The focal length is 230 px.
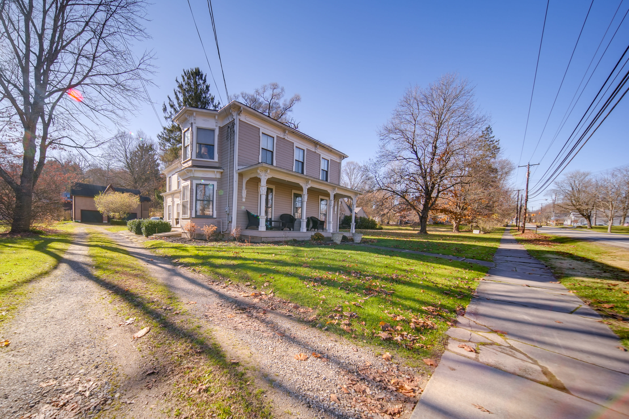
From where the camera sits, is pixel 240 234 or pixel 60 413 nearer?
pixel 60 413

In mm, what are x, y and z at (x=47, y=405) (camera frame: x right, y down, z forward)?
(-1972, 1451, 1702)

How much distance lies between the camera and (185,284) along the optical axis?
15.8 feet

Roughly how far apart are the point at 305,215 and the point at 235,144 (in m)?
5.32

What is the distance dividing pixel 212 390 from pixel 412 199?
22638 millimetres

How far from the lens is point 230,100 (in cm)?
1010

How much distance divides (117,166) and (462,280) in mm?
43655

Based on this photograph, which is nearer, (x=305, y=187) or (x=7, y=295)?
(x=7, y=295)

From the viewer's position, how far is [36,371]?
2.08 m

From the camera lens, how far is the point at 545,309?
3.95 metres

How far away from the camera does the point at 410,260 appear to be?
7582mm

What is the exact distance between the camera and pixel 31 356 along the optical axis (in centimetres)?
230

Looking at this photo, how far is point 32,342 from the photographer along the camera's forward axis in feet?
8.34

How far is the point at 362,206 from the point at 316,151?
26.0 metres

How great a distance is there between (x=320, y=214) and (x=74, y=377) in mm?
15397

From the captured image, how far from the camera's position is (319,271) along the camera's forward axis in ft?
18.0

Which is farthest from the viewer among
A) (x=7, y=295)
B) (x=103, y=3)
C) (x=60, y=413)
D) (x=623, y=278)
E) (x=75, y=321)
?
(x=103, y=3)

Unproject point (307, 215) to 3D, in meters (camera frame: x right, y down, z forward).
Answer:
(-0.47, 0.43, 16.05)

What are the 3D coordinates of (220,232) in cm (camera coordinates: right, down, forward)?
(-482, 116, 1185)

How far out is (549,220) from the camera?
257ft

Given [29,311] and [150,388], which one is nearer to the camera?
[150,388]

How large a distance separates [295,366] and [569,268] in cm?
937

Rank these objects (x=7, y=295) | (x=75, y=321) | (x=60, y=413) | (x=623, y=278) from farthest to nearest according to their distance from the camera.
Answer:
(x=623, y=278), (x=7, y=295), (x=75, y=321), (x=60, y=413)
